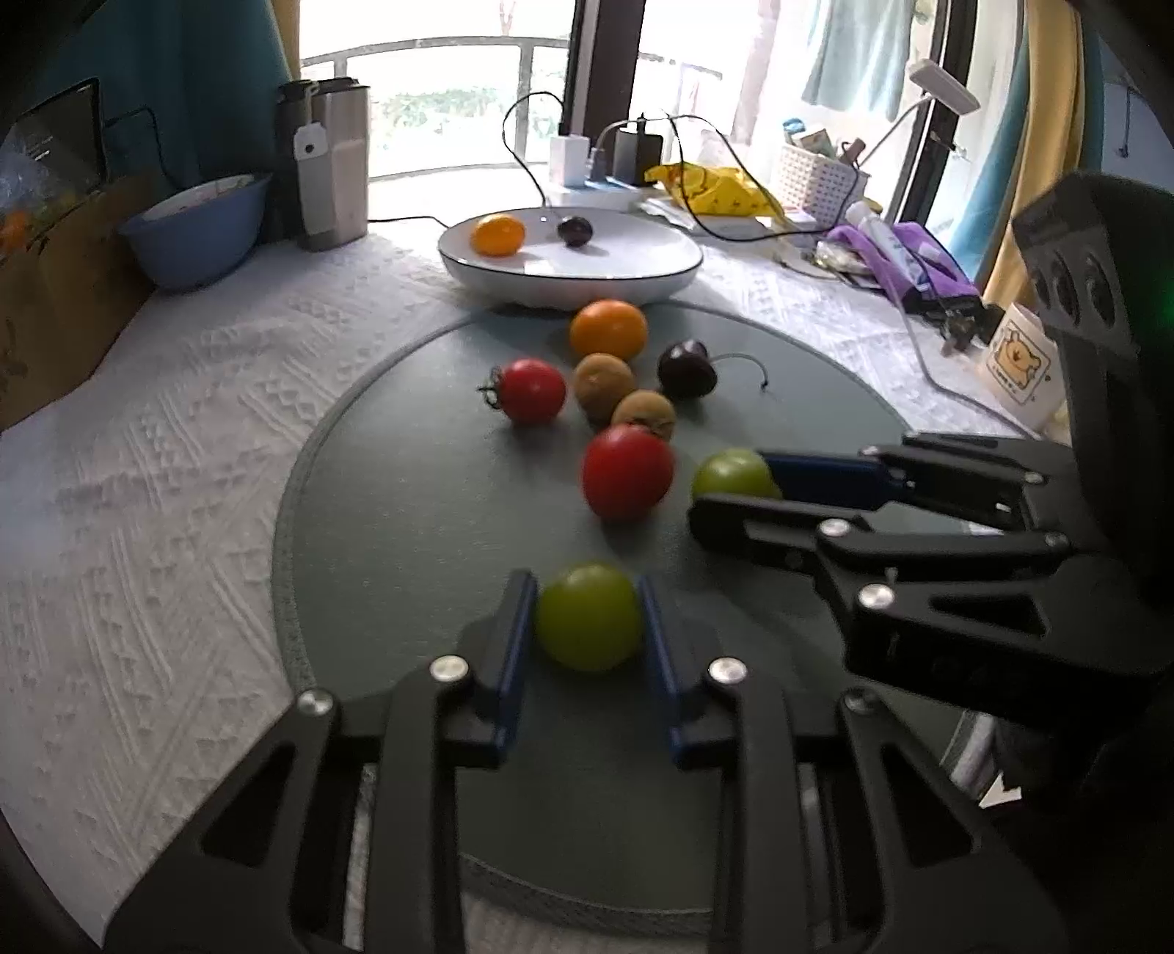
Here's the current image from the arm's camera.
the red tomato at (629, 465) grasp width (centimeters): 3.0
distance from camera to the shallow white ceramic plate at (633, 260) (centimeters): 31.0
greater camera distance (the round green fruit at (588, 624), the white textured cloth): white textured cloth
